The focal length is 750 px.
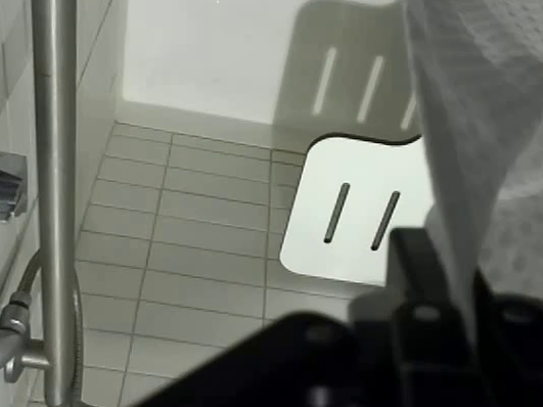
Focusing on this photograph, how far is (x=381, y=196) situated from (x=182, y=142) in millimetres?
618

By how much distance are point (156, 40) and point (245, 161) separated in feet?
1.11

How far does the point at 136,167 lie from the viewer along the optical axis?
1.67 metres

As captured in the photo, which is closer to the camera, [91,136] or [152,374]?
[152,374]

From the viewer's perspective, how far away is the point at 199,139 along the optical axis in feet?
5.85

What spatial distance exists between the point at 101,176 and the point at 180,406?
157.4 cm

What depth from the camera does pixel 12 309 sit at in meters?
0.88

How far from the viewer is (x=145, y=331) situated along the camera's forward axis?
4.468 ft

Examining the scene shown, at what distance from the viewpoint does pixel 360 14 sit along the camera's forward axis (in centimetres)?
163.5

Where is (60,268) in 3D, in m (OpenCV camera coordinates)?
(-0.250, 0.077, 0.899)

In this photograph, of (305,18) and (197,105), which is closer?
(305,18)

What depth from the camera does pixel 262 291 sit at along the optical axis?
4.849 feet

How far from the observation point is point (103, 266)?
4.768 feet

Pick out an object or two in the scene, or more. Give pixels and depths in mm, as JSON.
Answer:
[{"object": "white slotted seat", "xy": [355, 214], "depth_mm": 1354}, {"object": "metal grab bar", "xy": [53, 88], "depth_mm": 712}]

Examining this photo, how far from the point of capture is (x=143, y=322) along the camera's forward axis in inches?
54.16

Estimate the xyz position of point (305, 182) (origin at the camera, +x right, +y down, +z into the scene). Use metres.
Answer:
(0.059, -0.037, 1.307)

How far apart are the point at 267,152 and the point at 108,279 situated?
53.9 cm
